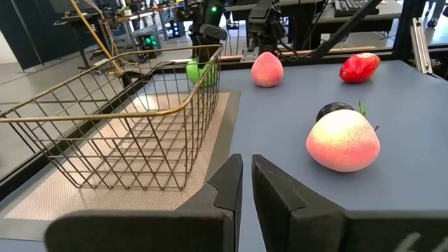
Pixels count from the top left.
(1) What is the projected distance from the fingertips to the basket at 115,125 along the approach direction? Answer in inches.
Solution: 13.7 inches along the approach axis.
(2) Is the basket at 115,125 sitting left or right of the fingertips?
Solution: Left, I think.
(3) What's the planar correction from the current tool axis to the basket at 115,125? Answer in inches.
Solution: You'd move 9.5 inches left and 3.9 inches down.
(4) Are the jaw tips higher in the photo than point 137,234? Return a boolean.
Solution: True.
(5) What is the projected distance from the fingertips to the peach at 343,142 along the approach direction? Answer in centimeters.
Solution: 14.5 centimeters or so.
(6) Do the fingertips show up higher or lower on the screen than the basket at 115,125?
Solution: In the photo, the fingertips appear lower than the basket at 115,125.
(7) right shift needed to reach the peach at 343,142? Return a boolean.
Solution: true
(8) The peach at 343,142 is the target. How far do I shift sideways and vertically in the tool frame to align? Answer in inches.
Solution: It's 4.9 inches right and 1.9 inches down.
